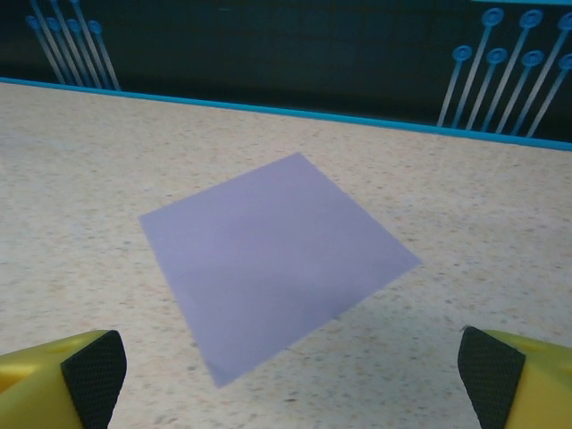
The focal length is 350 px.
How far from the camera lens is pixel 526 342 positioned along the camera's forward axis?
3.13 inches

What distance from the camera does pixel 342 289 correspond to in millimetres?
292

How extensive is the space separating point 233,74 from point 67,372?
0.49 metres

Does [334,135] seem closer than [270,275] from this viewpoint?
No

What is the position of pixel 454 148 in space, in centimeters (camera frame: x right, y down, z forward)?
(20.3, -8.4, 42.2)

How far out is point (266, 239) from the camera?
332mm

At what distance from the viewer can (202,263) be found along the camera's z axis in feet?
1.03

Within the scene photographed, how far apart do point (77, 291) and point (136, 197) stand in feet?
0.39

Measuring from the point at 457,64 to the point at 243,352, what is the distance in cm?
40.0

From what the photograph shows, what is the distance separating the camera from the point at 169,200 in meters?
0.37

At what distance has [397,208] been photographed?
1.167ft

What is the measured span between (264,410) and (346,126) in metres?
0.35

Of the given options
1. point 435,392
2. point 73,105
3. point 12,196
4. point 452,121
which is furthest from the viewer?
point 73,105

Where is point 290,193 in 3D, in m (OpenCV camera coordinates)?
(0.003, -0.026, 0.375)

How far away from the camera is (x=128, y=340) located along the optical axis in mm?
266

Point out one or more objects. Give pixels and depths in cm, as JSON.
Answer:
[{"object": "sheet", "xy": [273, 259], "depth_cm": 31.6}]

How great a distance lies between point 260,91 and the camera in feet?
1.67
